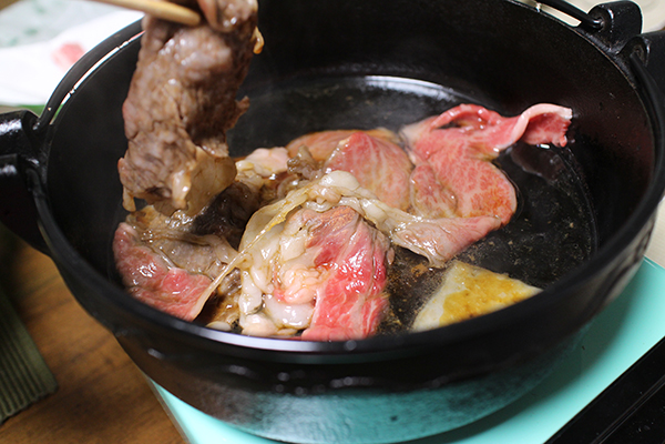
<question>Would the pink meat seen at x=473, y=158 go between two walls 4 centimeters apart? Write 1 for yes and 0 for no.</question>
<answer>0</answer>
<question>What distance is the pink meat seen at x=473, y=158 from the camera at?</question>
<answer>30.0 centimeters.</answer>
